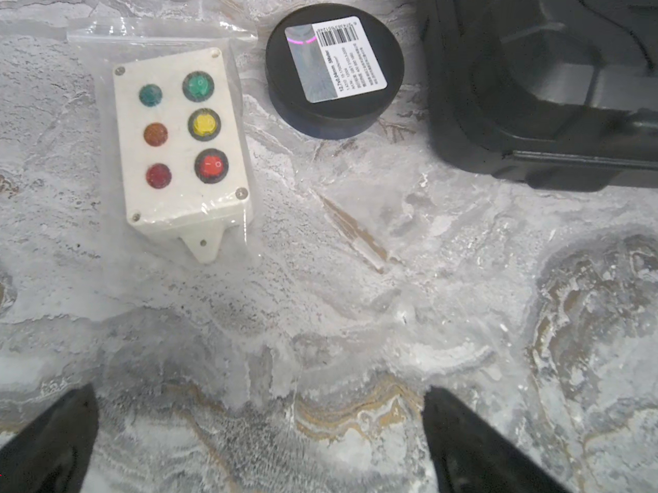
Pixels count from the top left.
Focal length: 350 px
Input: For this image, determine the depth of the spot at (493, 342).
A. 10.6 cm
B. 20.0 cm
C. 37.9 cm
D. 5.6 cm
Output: B.
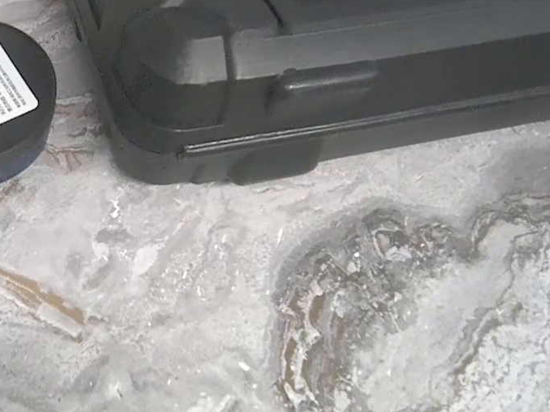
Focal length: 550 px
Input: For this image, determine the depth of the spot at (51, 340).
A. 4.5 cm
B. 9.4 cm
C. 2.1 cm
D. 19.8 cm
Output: D.
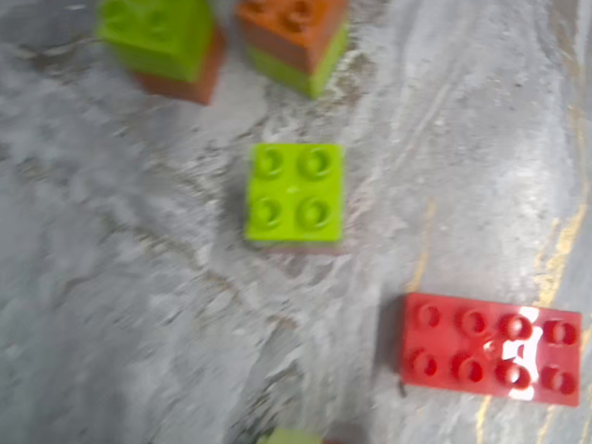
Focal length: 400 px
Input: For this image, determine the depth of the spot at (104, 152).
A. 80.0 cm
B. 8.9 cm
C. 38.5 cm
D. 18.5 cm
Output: D.
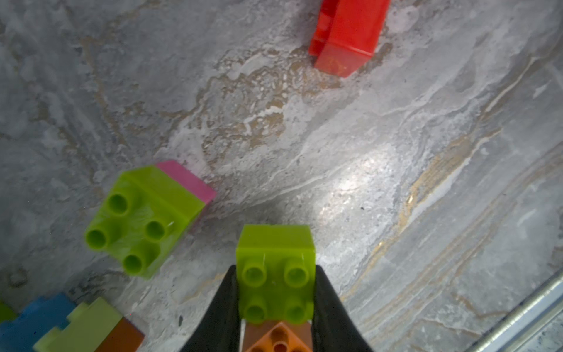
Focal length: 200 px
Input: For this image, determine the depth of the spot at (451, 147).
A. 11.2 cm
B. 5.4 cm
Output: A.
